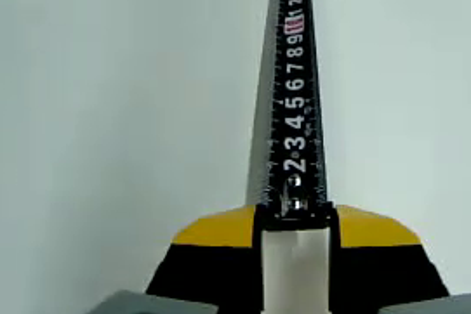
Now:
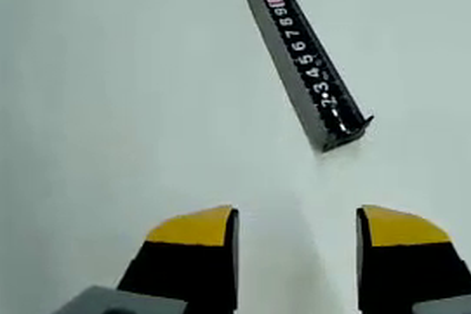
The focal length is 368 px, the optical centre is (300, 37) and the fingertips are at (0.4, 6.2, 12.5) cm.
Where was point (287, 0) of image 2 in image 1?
[307, 26]
